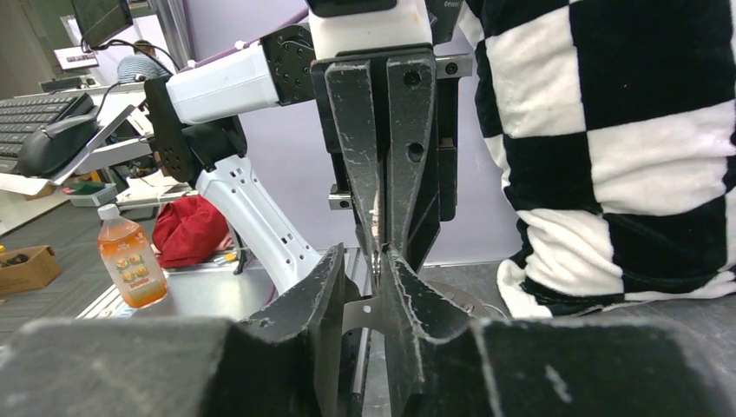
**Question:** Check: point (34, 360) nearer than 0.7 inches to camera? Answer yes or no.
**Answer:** no

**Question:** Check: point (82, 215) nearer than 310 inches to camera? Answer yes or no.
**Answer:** yes

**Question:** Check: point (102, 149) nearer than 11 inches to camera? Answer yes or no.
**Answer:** no

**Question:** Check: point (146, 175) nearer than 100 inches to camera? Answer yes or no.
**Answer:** yes

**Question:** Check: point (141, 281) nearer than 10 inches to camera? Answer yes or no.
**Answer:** no

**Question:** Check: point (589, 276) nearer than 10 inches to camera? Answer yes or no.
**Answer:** no

